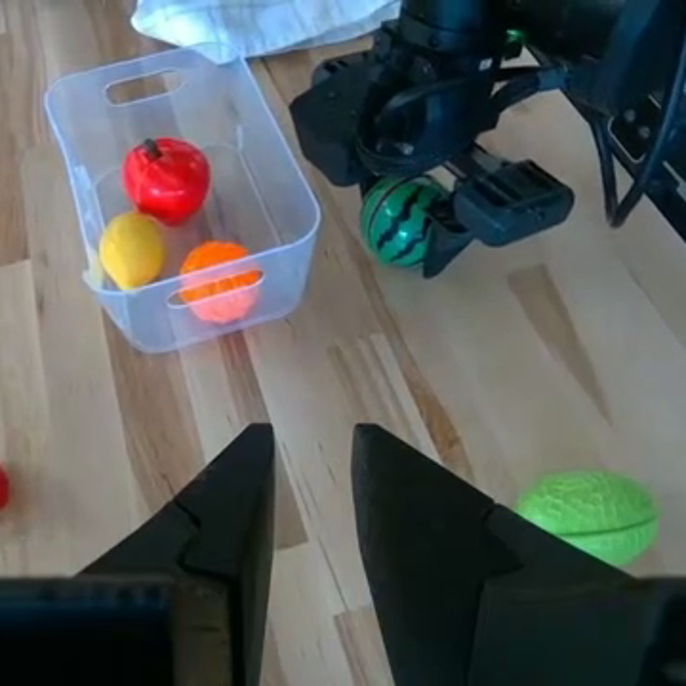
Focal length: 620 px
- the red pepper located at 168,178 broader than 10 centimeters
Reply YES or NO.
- NO
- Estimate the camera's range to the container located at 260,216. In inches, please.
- ~18 inches
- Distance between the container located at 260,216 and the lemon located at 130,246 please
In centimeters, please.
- ~11 centimeters
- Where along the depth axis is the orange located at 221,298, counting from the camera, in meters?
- ~0.36 meters
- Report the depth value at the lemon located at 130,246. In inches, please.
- ~15 inches
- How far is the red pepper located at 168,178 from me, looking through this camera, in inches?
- ~16 inches
